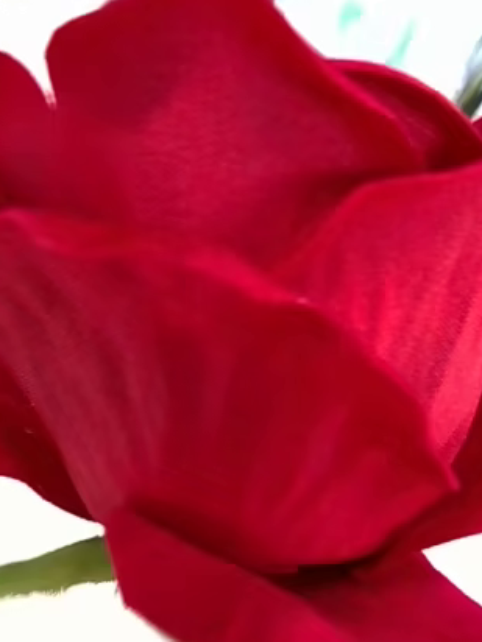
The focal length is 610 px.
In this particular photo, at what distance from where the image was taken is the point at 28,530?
299 mm

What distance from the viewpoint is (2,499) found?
29.8 cm

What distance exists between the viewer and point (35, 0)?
469 mm

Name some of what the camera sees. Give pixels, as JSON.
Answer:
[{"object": "bloom", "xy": [242, 365]}]

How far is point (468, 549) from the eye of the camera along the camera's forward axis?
520 millimetres

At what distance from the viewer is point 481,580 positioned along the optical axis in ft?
1.68
